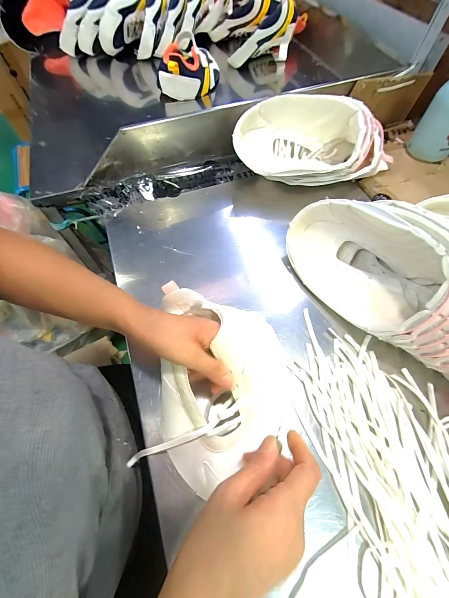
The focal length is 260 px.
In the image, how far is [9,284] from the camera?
0.290m

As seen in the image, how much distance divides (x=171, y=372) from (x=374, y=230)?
0.321m

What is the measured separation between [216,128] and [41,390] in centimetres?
51.9

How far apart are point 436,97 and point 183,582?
0.787 m

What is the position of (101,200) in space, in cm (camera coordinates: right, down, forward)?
(-25.2, -20.1, 53.7)

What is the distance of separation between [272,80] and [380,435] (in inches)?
39.35

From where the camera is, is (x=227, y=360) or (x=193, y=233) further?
(x=193, y=233)

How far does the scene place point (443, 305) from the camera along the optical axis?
0.913 ft

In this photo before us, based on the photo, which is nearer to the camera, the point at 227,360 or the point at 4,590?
the point at 4,590

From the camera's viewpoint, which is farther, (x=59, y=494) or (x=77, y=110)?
(x=77, y=110)

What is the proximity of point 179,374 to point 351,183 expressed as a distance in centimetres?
50.2

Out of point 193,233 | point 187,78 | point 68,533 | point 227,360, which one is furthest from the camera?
point 187,78

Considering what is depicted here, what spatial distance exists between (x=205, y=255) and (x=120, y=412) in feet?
0.937

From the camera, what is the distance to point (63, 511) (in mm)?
187

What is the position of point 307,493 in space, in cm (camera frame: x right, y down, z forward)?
(5.7, 13.5, 18.2)

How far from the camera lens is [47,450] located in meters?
0.191

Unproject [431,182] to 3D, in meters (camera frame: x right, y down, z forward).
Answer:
(0.414, -0.232, 0.527)

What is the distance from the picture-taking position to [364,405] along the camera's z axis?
32.6cm

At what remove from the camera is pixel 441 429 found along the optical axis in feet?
1.028

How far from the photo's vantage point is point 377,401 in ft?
1.076

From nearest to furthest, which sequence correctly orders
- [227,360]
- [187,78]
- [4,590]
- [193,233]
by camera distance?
1. [4,590]
2. [227,360]
3. [193,233]
4. [187,78]

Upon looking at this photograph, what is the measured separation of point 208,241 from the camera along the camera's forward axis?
0.473 meters

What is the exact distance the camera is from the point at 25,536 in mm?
155
